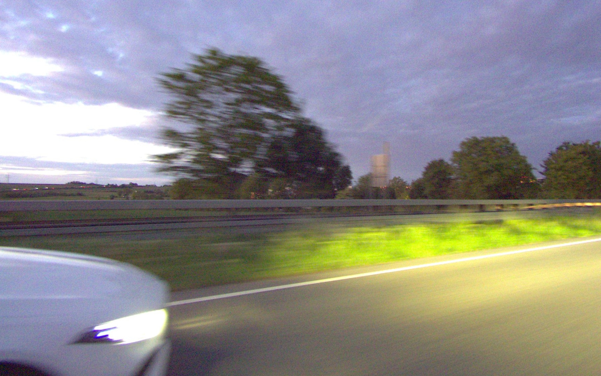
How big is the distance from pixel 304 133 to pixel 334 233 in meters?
15.5

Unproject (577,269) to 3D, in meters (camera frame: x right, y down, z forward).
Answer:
(5.49, 1.54, 6.61)

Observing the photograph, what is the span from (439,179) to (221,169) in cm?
4341

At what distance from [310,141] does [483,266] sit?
17137 mm

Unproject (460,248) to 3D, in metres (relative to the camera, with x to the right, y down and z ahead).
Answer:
(3.96, 1.45, 8.27)

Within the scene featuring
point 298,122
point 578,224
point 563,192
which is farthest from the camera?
point 563,192

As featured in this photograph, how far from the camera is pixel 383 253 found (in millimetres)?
7206

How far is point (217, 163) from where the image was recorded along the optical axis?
21.2 meters

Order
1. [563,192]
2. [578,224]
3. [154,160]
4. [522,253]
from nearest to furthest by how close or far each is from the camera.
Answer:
1. [522,253]
2. [578,224]
3. [154,160]
4. [563,192]

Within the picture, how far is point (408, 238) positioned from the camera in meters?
8.67

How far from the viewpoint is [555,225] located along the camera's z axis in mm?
12370

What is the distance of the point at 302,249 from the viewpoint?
7439 mm

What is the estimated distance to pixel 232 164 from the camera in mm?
21591

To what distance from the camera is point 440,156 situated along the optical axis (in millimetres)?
56402

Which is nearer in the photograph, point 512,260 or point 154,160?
point 512,260

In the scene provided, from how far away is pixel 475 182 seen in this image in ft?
163

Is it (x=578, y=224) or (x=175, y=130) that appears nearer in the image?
(x=578, y=224)

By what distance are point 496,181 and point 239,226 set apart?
156 ft

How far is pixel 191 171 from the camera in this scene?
20.5 meters

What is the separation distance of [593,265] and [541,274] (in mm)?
1893

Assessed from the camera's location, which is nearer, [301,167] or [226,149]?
[226,149]

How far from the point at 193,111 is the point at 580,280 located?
68.9 feet

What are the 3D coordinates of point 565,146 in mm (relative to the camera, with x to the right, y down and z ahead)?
(39431, -5956, 49740)
